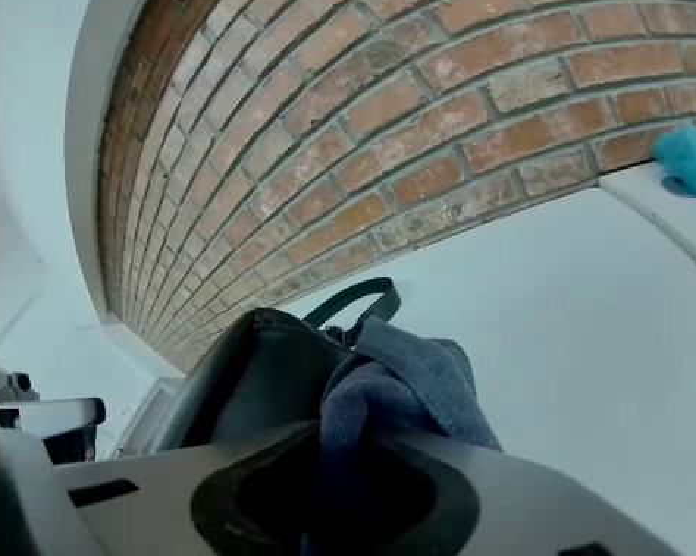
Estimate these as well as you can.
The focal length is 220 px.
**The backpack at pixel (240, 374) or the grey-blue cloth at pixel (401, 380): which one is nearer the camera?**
the grey-blue cloth

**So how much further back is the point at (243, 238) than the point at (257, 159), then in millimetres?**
119 mm

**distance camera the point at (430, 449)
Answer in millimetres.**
65 mm

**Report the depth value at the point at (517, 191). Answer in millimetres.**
277 mm

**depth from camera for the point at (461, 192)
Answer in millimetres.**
307 mm

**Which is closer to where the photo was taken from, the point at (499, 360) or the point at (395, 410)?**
the point at (395, 410)

